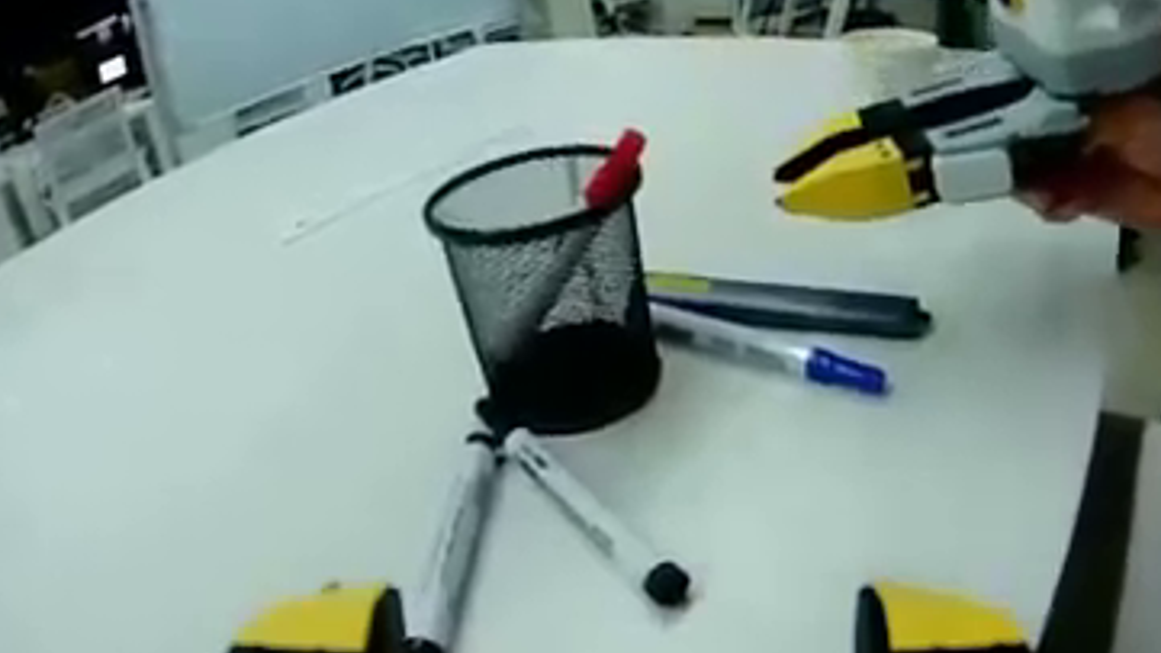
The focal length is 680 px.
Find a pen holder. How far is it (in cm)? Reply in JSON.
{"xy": [545, 255], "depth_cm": 23.7}
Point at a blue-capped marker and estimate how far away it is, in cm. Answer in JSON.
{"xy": [738, 342], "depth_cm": 30.5}
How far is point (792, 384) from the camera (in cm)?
28.6
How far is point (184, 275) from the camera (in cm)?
51.1
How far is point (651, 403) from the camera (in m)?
0.290
